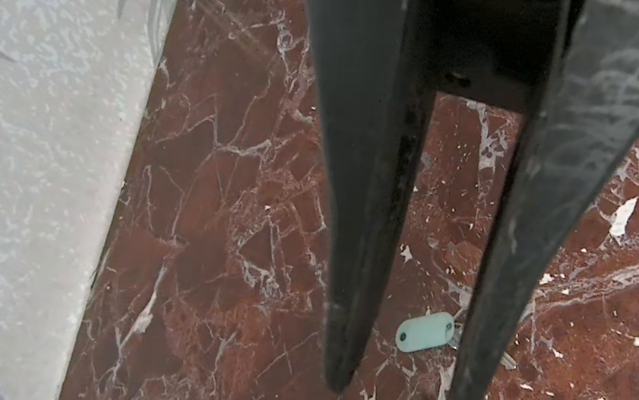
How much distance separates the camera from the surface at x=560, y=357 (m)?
0.287 m, roughly.
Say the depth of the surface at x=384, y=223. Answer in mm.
Approximately 93 mm.
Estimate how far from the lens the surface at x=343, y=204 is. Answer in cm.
Roughly 9.1 cm.
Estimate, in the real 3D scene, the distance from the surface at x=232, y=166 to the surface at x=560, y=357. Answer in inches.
My estimate is 14.9 in.
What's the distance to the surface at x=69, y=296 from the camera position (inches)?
About 25.5 in from the camera.
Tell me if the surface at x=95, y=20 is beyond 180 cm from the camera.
Nope.
